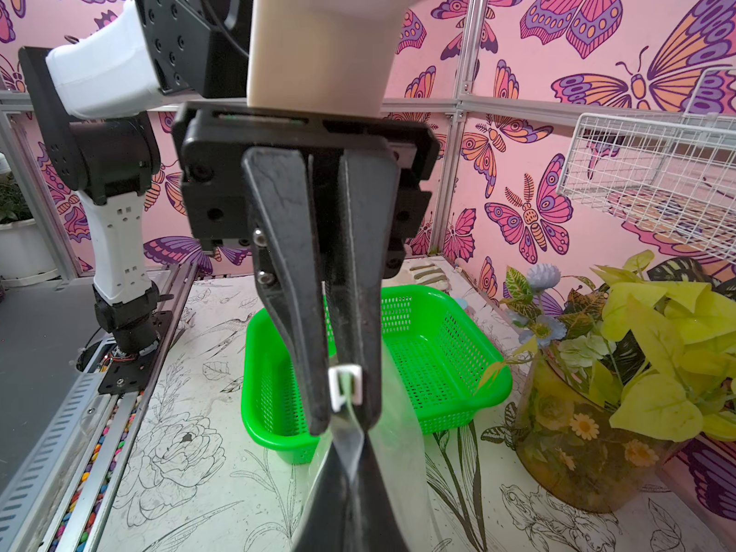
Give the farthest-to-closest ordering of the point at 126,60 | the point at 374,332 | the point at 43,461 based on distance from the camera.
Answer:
the point at 43,461 → the point at 126,60 → the point at 374,332

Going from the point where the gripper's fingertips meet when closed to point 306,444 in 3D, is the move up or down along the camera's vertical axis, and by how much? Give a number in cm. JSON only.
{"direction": "down", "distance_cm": 13.0}

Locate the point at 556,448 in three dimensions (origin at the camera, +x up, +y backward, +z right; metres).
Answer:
(-0.196, -0.398, 0.229)

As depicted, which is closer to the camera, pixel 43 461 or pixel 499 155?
pixel 43 461

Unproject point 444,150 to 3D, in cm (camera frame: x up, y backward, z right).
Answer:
(33.7, -90.2, 21.6)

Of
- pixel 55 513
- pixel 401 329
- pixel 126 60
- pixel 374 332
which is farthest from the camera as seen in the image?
pixel 401 329

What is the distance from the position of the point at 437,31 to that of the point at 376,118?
814mm

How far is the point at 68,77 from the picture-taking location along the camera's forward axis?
0.272 metres

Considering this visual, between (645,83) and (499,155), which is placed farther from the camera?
(499,155)

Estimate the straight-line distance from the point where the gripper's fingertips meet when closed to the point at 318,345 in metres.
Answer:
0.035

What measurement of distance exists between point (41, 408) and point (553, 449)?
2.451ft

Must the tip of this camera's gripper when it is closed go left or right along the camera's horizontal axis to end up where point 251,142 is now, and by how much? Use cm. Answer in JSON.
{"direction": "left", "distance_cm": 3.3}

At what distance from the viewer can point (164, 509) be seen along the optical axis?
14.63 inches

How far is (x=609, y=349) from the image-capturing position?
1.218 feet

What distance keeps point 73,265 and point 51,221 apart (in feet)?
0.368

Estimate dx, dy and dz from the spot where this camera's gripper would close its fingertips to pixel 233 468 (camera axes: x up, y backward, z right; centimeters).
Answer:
(-19.6, -32.1, -17.9)

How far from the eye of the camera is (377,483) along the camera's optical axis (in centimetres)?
7.3

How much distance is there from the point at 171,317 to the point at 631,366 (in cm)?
79.1

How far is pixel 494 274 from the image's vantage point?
80.2 cm

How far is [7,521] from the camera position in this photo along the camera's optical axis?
1.127 ft

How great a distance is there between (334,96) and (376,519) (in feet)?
0.404

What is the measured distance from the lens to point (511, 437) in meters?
0.485

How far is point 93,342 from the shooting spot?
0.577m

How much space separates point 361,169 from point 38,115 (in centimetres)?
41.0

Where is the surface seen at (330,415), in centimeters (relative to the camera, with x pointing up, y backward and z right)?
(-3.4, -8.2, -1.0)

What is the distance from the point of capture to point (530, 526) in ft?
1.277

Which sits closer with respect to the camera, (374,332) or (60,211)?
(374,332)
